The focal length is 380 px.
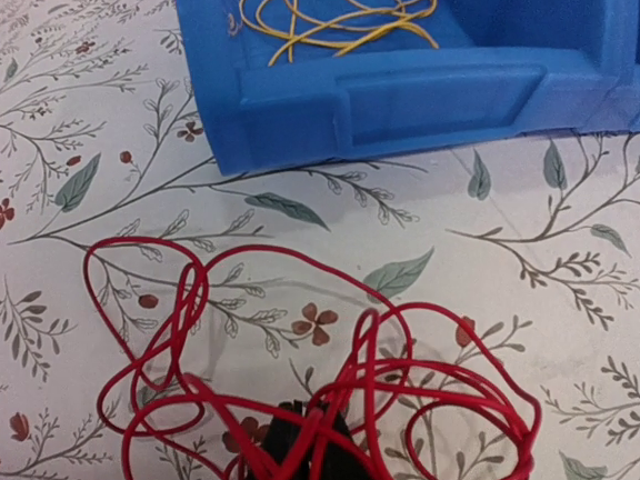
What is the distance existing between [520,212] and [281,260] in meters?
0.103

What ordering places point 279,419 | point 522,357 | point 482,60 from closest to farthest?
point 279,419 < point 482,60 < point 522,357

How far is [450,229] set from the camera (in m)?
0.144

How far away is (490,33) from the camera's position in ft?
0.539

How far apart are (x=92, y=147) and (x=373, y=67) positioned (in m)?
0.141

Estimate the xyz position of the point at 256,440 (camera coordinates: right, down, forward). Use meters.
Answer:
(-0.020, 0.066, 0.112)

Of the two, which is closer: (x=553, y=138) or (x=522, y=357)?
(x=522, y=357)

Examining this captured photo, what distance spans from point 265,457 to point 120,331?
0.086 metres

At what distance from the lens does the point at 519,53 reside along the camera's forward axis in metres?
0.105

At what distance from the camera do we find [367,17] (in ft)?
0.611

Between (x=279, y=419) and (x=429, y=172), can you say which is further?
(x=429, y=172)

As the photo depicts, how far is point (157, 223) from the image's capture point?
0.143 m

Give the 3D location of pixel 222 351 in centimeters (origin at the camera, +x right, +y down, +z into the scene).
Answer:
(-3.3, 3.9, 12.4)

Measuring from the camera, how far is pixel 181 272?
13.5cm

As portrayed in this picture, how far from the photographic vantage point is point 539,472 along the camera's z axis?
0.344 feet

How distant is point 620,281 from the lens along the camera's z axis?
0.134 metres

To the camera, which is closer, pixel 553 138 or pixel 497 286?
pixel 497 286

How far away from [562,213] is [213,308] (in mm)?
153

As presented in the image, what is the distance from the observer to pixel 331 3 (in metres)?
0.194

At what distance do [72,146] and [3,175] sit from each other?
4.8 cm

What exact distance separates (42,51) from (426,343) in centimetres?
30.1

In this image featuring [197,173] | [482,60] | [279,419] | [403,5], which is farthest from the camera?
[403,5]

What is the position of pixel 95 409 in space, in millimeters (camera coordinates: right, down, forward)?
(-82, 63, 113)
